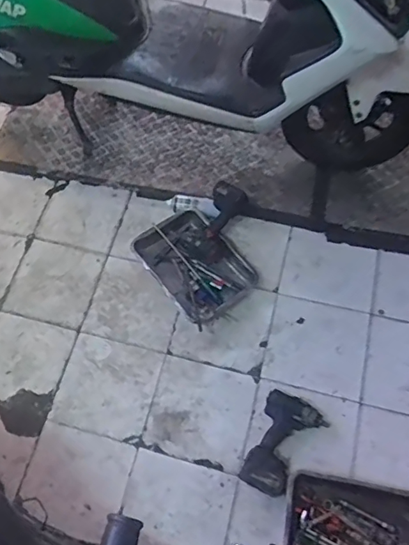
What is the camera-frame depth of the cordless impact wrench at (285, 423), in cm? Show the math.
Edge pixels: (304, 400), (256, 489)
Physical size across the line of sight: about 28.7 cm
Size in the image = sqrt((304 - 256)^2 + (489 - 400)^2) = 101 px
Focal length: about 490 px
Depth = focal length * physical size / size in the image = 490 * 28.7 / 101 = 139.2 cm
